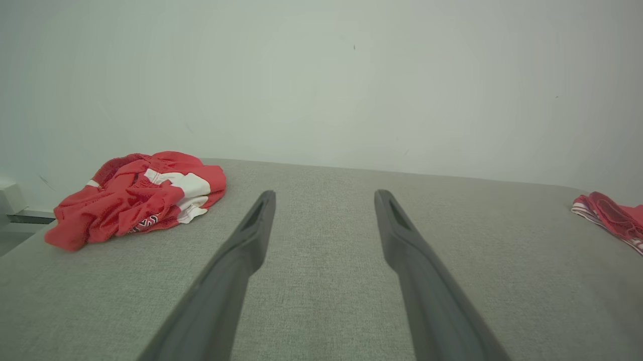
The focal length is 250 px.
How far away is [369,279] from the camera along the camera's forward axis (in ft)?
0.815

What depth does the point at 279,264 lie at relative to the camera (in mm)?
254

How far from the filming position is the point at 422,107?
632mm

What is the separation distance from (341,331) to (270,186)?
252 millimetres

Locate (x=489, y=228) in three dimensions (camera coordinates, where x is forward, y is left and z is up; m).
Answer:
(0.343, -0.238, -0.055)

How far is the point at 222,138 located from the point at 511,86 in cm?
77.3

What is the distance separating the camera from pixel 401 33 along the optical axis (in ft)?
1.834

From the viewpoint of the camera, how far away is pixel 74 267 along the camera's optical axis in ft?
0.766

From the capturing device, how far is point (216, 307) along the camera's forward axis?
2.41 inches

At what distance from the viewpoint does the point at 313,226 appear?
1.020ft

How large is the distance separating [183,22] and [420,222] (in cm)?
65.3

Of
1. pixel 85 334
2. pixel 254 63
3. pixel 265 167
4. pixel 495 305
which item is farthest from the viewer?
pixel 254 63

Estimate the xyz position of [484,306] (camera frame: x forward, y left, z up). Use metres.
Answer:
(0.235, -0.159, -0.115)

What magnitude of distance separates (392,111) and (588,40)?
531 millimetres

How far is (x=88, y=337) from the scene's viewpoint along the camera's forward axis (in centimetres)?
18.2

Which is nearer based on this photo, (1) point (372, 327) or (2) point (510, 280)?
(1) point (372, 327)

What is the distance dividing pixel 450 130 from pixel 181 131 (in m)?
0.723

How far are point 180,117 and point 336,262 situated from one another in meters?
0.589

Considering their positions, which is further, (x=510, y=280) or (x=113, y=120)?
(x=113, y=120)

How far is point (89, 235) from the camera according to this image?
0.259 meters

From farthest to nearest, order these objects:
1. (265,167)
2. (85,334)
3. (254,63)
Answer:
(254,63) > (265,167) > (85,334)

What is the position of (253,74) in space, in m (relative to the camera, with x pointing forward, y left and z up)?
(0.585, 0.169, 0.283)

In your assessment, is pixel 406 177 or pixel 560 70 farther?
pixel 560 70
